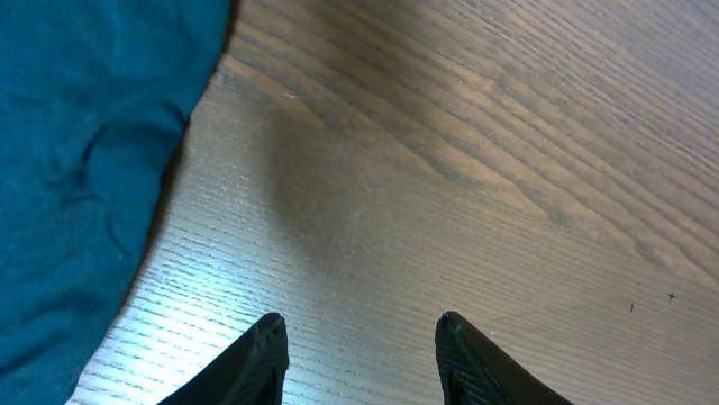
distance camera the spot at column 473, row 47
Approximately 9.0 inches
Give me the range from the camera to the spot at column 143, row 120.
Approximately 6.4 inches
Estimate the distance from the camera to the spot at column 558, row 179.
Approximately 9.7 inches
